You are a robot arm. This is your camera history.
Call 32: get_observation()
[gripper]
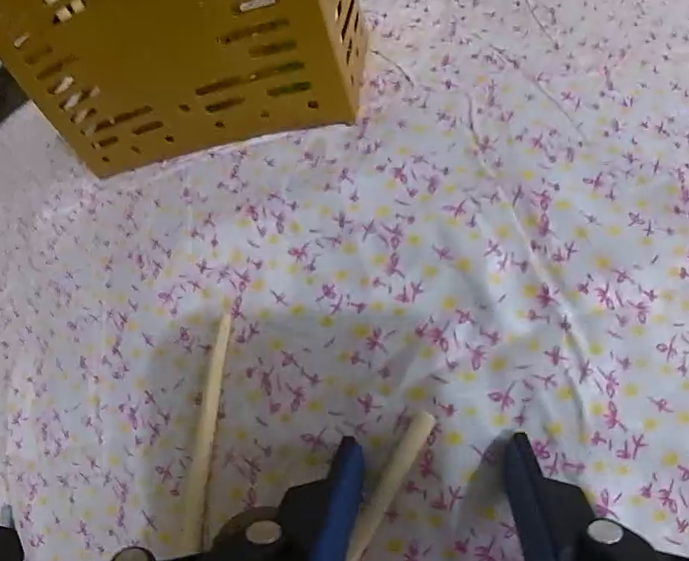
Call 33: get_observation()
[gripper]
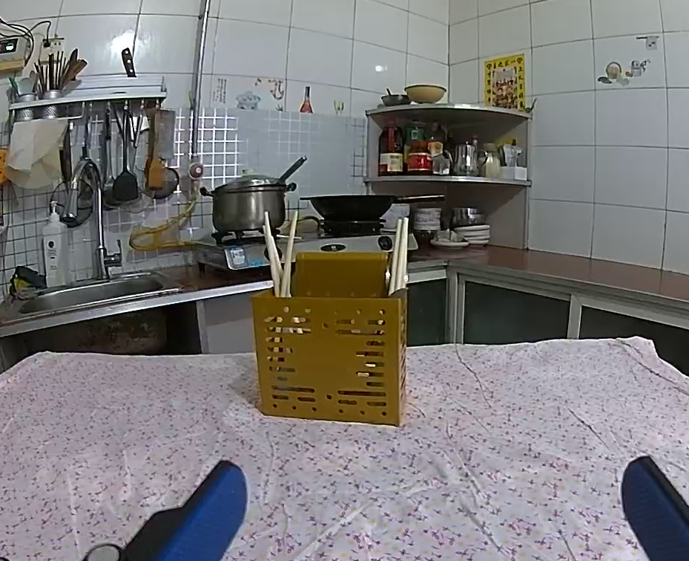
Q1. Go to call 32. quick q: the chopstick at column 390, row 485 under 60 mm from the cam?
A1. nope

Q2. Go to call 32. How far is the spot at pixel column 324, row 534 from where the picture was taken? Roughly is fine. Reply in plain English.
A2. Depth: 77 mm.

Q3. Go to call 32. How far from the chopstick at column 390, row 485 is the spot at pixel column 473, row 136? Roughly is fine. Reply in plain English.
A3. It comes to 128 mm.

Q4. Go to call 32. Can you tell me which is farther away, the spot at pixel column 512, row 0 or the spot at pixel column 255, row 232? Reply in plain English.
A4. I'd go with the spot at pixel column 512, row 0.

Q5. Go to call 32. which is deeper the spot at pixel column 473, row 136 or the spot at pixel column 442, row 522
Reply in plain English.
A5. The spot at pixel column 473, row 136.

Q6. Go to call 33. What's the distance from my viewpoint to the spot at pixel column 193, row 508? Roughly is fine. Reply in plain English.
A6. Roughly 81 mm from the viewpoint.

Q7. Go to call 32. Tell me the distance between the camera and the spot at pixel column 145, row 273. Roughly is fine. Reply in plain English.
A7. The depth is 178 mm.

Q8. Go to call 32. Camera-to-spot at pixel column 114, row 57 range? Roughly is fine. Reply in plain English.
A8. Estimated at 159 mm.

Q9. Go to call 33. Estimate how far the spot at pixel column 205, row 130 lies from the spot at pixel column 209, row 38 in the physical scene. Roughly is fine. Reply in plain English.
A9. About 383 mm, straight-line.

